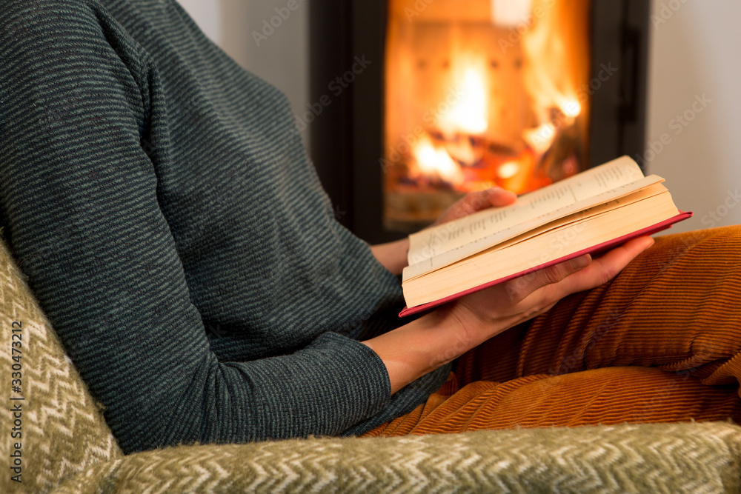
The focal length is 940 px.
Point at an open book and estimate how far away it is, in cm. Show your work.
Pixel: (536, 232)
Edge pixels: (402, 278), (665, 187)
Span in the image = √((665 - 402)² + (278 - 187)²) = 278 px
Actual span ≈ 17.9 cm
Depth = focal length × actual span / span in the image = 940 × 17.9 / 278 = 60.5 cm
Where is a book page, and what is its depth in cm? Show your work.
Pixel: (522, 209)
Edge pixels: (407, 256), (638, 167)
Span in the image = √((638 - 407)² + (256 - 167)²) = 248 px
Actual span ≈ 18.2 cm
Depth = focal length × actual span / span in the image = 940 × 18.2 / 248 = 69.0 cm
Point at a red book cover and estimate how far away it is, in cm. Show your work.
Pixel: (559, 260)
Edge pixels: (399, 313), (692, 213)
Span in the image = √((692 - 399)² + (313 - 213)²) = 310 px
Actual span ≈ 20.0 cm
Depth = focal length × actual span / span in the image = 940 × 20.0 / 310 = 60.6 cm
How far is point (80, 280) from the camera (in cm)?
53.5
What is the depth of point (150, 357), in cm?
54.6
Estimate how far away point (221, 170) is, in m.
0.633
